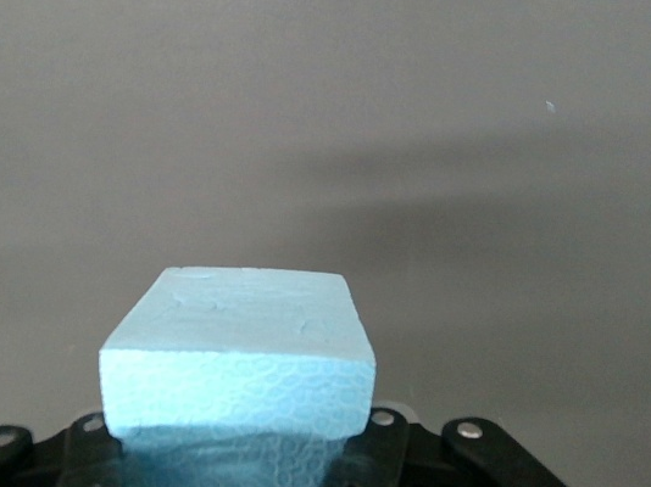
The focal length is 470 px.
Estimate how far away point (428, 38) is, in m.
0.403
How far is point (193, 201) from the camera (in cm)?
45.5
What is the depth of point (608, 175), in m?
0.441
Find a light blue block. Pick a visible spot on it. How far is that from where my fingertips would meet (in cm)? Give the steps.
Where the fingertips would meet: pixel (252, 397), depth ≈ 16.4 cm
Light blue block: pixel (224, 353), depth ≈ 10.8 cm
Forward = object depth - fingertip depth = 10.8 - 16.4 = -5.6 cm
Right of the fingertips ≈ -0.3 cm
Down from the fingertips ≈ -3.2 cm
Distance = √(forward² + right² + down²) = √((-5.6)² + (-0.3)² + (-3.2)²) = 6.5 cm
